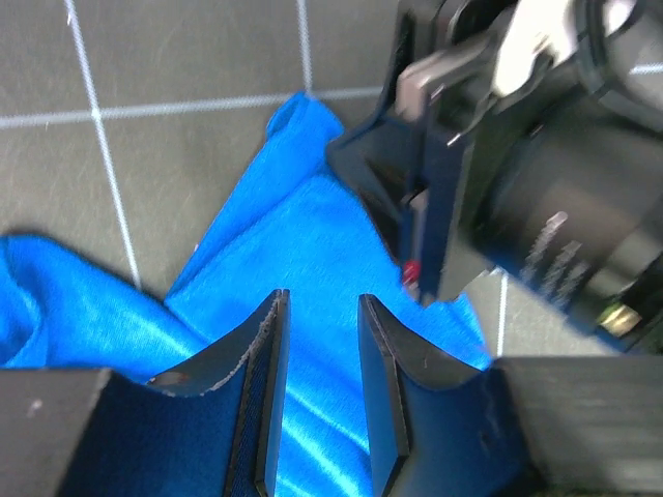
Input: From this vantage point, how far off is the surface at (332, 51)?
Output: 19.9 centimeters
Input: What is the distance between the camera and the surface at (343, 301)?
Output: 22.9 centimeters
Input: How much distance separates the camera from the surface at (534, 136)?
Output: 9.7 centimeters
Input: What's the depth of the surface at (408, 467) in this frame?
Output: 6.9 centimeters
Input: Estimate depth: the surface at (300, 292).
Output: 22.6 centimeters
